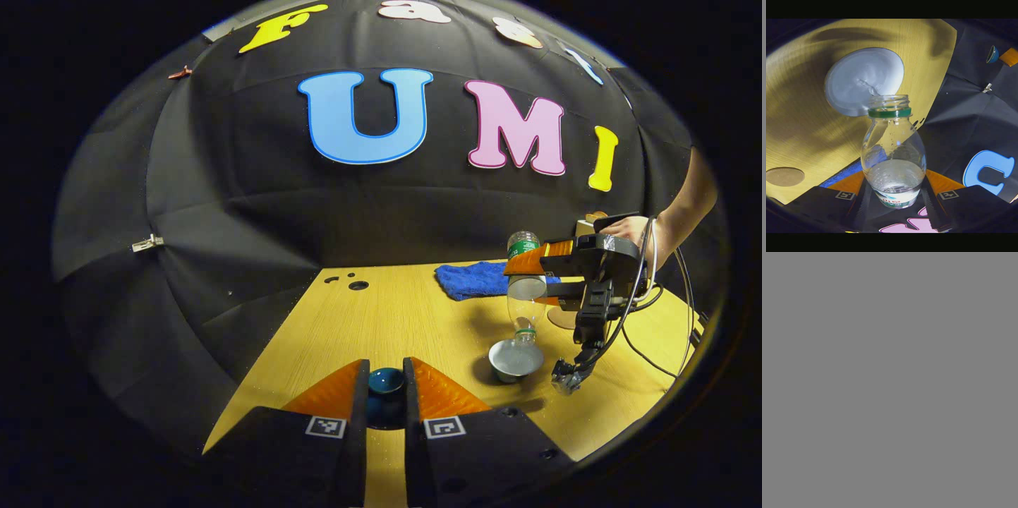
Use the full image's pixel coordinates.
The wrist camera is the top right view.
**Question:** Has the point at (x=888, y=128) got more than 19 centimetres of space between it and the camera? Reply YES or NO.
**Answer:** NO.

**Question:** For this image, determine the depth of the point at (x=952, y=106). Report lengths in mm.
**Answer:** 501

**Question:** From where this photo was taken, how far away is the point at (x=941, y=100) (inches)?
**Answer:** 21.3

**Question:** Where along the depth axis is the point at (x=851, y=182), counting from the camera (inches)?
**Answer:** 3.7

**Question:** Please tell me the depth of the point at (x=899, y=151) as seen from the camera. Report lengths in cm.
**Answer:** 8.2

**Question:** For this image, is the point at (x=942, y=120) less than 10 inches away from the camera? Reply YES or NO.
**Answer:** NO.

